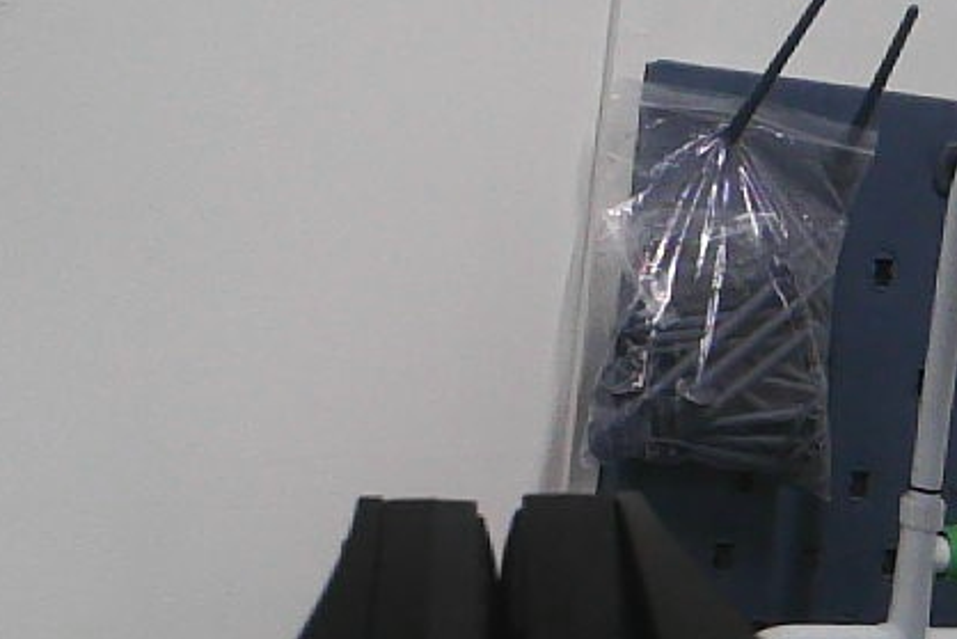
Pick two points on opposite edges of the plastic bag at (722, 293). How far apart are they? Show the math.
True size ≈ 23.4 cm
Edges: (698, 462), (746, 126)
Size in pixels = √((746 − 698)² + (462 − 126)²) = 339 px
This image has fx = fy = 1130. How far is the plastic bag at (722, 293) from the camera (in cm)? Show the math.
Distance = focal length × true size ÷ size in pixels = 1130 × 23.4 ÷ 339 = 78.0 cm
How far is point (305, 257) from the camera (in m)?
0.762
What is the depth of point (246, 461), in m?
0.762
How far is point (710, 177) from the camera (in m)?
0.780
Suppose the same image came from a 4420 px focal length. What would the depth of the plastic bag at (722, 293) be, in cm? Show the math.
Distance = focal length × true size ÷ size in pixels = 4420 × 23.4 ÷ 339 = 305.1 cm
